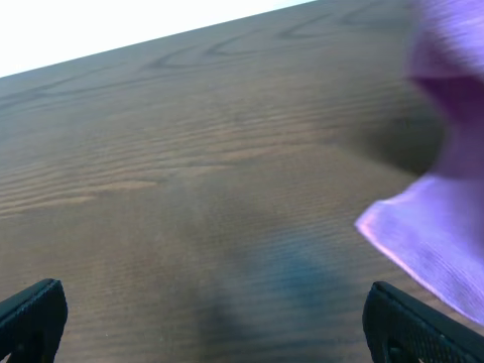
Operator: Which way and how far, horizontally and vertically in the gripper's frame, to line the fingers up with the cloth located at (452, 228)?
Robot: right by 6.8 in; down by 2.4 in
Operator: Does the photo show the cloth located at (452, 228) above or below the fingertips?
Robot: above
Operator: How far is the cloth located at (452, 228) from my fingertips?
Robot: 8.7 in
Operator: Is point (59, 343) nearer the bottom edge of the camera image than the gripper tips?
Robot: yes
